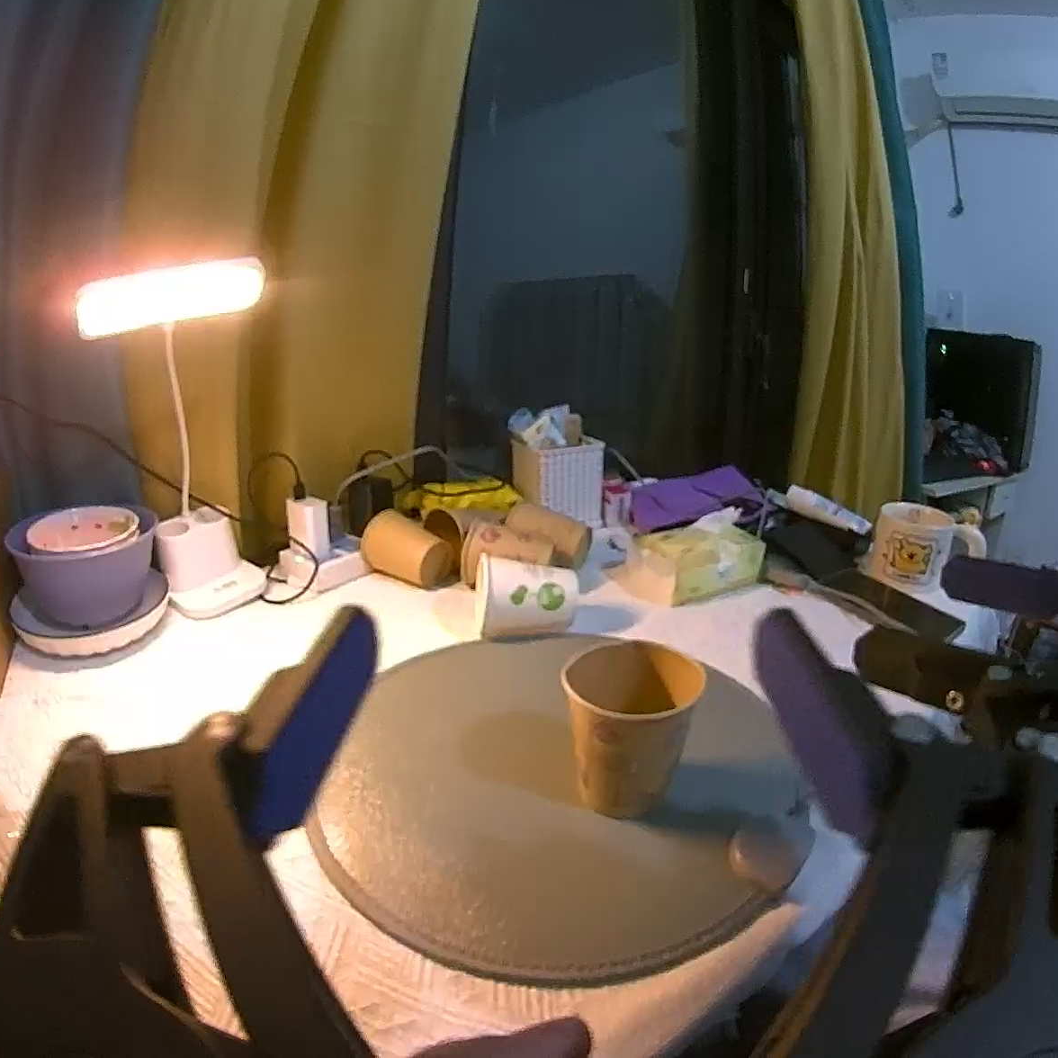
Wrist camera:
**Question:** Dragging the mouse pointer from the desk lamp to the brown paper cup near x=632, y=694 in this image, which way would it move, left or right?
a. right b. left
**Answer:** a. right

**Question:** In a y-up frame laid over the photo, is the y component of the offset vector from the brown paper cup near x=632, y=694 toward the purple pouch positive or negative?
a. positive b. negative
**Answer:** a. positive

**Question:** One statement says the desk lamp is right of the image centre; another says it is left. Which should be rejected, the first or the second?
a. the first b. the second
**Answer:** a. the first

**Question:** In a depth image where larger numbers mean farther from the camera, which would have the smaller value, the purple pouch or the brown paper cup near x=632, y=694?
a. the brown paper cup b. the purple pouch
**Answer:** a. the brown paper cup

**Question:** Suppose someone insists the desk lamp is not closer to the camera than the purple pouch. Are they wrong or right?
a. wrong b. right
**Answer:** a. wrong

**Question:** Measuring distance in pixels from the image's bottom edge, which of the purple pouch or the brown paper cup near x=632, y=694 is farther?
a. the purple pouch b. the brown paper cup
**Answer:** a. the purple pouch

